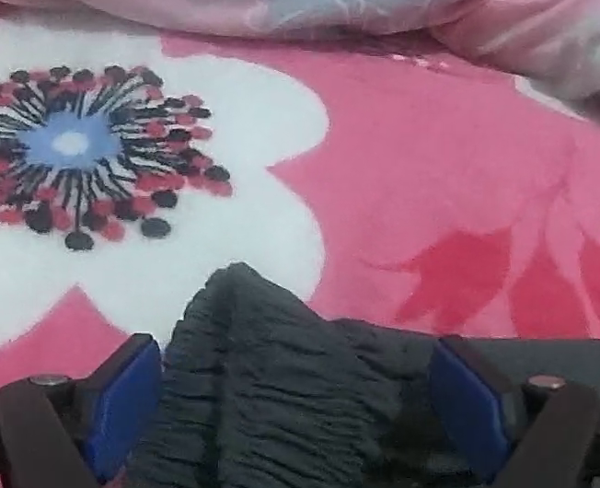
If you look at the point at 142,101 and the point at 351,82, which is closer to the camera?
the point at 142,101

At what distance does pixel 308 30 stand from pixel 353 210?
0.496 ft

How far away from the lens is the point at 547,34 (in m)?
0.427

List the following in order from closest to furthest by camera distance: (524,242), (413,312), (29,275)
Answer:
(29,275) → (413,312) → (524,242)

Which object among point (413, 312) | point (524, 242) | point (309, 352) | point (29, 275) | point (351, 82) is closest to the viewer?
point (309, 352)

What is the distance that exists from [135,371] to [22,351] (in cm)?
7.6

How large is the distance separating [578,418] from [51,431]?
0.072 meters

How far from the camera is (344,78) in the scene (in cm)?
37.1

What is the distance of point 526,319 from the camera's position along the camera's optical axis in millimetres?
246

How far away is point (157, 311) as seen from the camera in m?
0.209

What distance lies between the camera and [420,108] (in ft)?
1.206

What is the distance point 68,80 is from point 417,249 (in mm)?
178

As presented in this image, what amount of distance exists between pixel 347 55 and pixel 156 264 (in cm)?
22.0

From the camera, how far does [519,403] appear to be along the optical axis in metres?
0.102

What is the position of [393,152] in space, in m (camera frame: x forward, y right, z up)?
(0.321, 0.044, 0.043)

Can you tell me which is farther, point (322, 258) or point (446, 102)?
point (446, 102)

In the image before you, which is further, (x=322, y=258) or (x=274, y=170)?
(x=274, y=170)

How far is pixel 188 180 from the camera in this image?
268 mm

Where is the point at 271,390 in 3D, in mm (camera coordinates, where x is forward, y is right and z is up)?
(158, -7, -34)

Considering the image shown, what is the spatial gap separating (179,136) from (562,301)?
0.570 feet

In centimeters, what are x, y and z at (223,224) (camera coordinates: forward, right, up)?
(25.1, -2.8, 0.7)

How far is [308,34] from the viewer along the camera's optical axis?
383mm

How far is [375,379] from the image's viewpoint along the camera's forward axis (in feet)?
0.530
